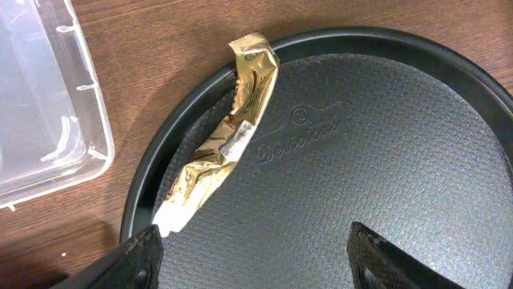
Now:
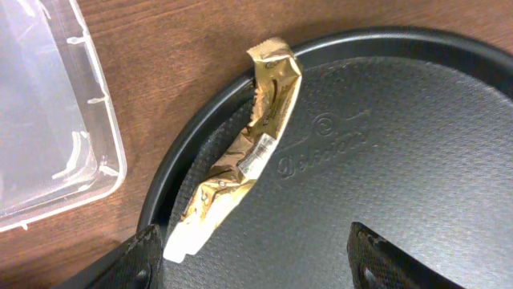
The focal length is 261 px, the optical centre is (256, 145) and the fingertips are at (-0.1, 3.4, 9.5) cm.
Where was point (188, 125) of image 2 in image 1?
[174, 112]
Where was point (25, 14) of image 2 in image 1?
[15, 1]
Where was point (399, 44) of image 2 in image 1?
[367, 43]
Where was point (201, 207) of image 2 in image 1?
[185, 186]
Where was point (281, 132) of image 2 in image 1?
[259, 118]
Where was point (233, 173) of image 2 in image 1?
[215, 156]
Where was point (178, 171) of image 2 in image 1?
[163, 155]
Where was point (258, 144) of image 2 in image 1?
[239, 130]
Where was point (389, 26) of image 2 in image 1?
[359, 26]
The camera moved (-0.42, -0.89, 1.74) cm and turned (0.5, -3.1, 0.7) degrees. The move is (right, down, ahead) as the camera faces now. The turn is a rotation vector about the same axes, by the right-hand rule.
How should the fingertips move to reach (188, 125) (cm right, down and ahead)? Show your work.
Same point in image 1: (174, 112)
Lens distortion: small
With the camera's turn undone = (174, 112) rotated by (-0.5, 3.1, -0.7) degrees = (189, 116)
Disparity in y = 116 - 125 = -9 px, too small to triangulate
Depth ≈ 18.5 cm
Right of the camera = (x - centre x) · depth / focal length = (188 - 256) · 18.5 / 261 = -4.8 cm
Down from the camera = (y - centre y) · depth / focal length = (125 - 145) · 18.5 / 261 = -1.4 cm
Offset = (right, down, depth) - fingertips = (-4.8, -1.4, 18.5) - (-0.1, 3.4, 9.5) = (-4.7, -4.8, 9.0) cm
Would closing now pinch that exact spot? no
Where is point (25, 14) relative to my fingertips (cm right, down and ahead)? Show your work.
Same point in image 1: (15, 1)
Lens distortion: small
With the camera's turn undone = (15, 1) rotated by (-0.5, 3.1, -0.7) degrees = (39, 13)
Disparity in x = 39 - 25 = 14 px
Pixels from centre = 39 - 256 = -217 px
Depth = (focal length · move right - pixels from centre · move ahead) / disparity = (261 · (-0.42) - (-217) · 1.74) / 14 = (-109.62 - (-377.58)) / 14 = 267.96 / 14 = 19.1 cm
Right of the camera ≈ -17.1 cm
Down from the camera ≈ -9.7 cm
Offset = (right, down, depth) - fingertips = (-17.1, -9.7, 19.1) - (-0.1, 3.4, 9.5) = (-17.0, -13.1, 9.6) cm
Would closing now pinch that exact spot? no
